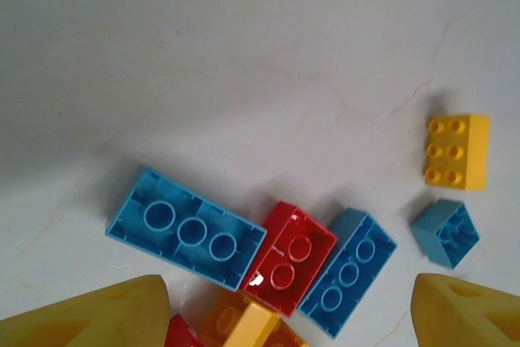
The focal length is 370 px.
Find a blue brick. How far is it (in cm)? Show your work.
Pixel: (445, 232)
Opposite edges: (424, 253), (468, 213)
Apparent size = √((468 − 424)² + (253 − 213)²) = 59 px
Real size ≈ 3.9 cm
Depth = focal length × real size ÷ apparent size = 370 × 3.9 ÷ 59 = 24.5 cm
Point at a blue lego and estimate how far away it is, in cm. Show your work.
Pixel: (165, 220)
Opposite edges: (125, 200), (248, 265)
Apparent size = √((248 − 125)² + (265 − 200)²) = 139 px
Real size ≈ 6.2 cm
Depth = focal length × real size ÷ apparent size = 370 × 6.2 ÷ 139 = 16.5 cm
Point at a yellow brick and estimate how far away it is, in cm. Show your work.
Pixel: (459, 138)
Opposite edges: (454, 187), (459, 116)
Apparent size = √((459 − 454)² + (187 − 116)²) = 71 px
Real size ≈ 4.5 cm
Depth = focal length × real size ÷ apparent size = 370 × 4.5 ÷ 71 = 23.5 cm
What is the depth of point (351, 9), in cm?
22.1
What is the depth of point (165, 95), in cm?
17.6
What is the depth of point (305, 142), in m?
0.210
